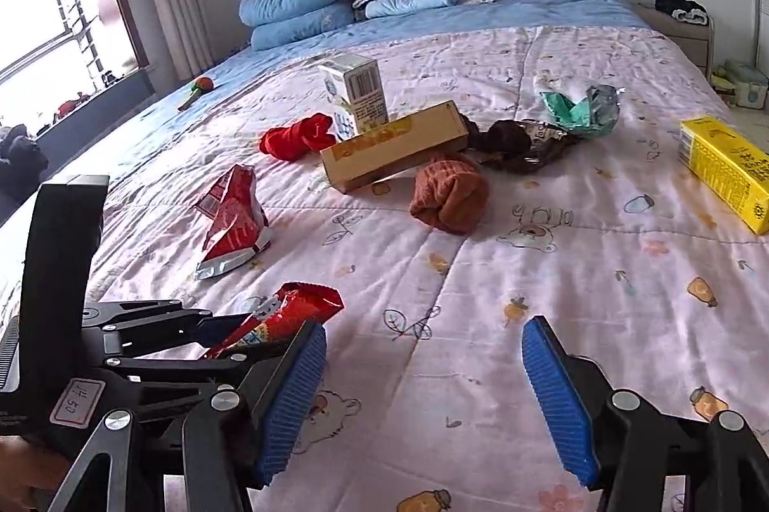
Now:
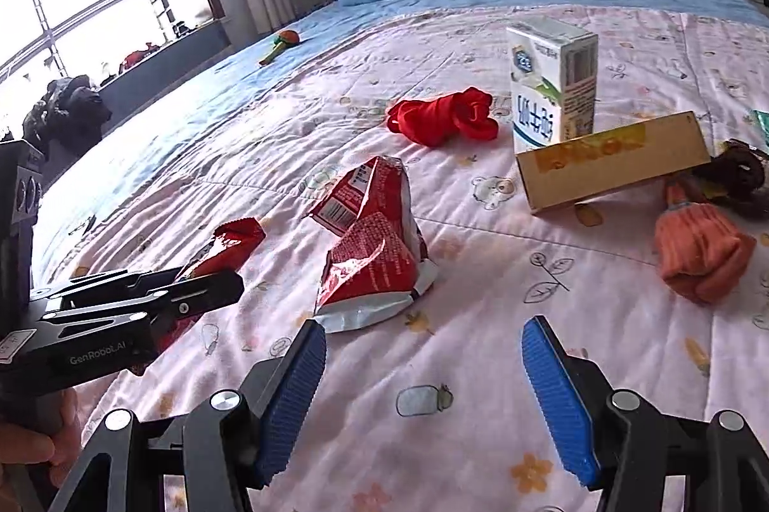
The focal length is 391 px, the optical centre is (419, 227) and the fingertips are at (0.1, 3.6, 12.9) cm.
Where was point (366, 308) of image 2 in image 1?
[225, 261]
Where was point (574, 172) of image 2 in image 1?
[358, 157]
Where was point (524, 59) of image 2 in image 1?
[331, 86]
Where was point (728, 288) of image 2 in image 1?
[474, 218]
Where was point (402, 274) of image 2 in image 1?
[247, 235]
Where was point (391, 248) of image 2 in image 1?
[241, 219]
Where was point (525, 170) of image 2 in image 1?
[326, 161]
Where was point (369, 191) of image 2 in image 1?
[229, 186]
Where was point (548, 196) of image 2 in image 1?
[340, 176]
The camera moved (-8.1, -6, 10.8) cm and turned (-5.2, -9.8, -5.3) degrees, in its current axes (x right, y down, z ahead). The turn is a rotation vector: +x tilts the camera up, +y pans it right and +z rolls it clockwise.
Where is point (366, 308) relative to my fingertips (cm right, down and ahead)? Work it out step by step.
Same point in image 1: (225, 261)
Lens distortion: large, but it has little effect on this depth
Without the rotation = (225, 261) rotated by (5.2, 9.8, 5.3) degrees = (302, 210)
Parallax in y = 210 - 308 = -98 px
Pixels from centre = 210 - 227 = -17 px
Depth = (focal length × move down - pixels from centre × move ahead) / parallax = (391 × (-6) - (-17) × 10.8) / (-98) = (-2346 - (-183.6)) / (-98) = -2162.4 / (-98) = 22.1 cm
Right of the camera ≈ -3.1 cm
Down from the camera ≈ 4.7 cm
From the fingertips = (right, down, depth) - fingertips = (-3.1, 4.7, 22.1) - (0.1, 3.6, 12.9) = (-3.2, 1.1, 9.2) cm
Is that point where the fingertips would close? no
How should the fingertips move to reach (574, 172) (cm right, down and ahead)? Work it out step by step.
Same point in image 1: (358, 157)
Lens distortion: too large to triangulate
Depth ≈ 21.7 cm
Right of the camera ≈ 9.2 cm
Down from the camera ≈ -3.2 cm
From the fingertips = (right, down, depth) - fingertips = (9.2, -3.2, 21.7) - (0.1, 3.6, 12.9) = (9.1, -6.8, 8.8) cm
Is that point where the fingertips would close? no
